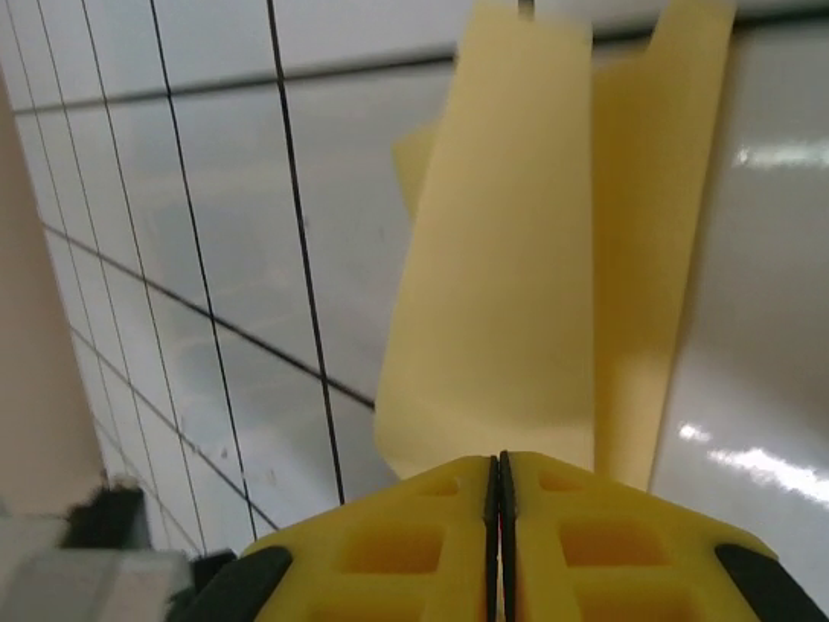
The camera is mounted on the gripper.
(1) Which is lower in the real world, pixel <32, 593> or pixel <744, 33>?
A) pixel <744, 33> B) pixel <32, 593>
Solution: A)
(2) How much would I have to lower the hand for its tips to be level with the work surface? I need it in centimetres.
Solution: 4 cm
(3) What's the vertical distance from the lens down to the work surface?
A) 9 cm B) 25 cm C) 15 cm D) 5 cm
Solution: A)
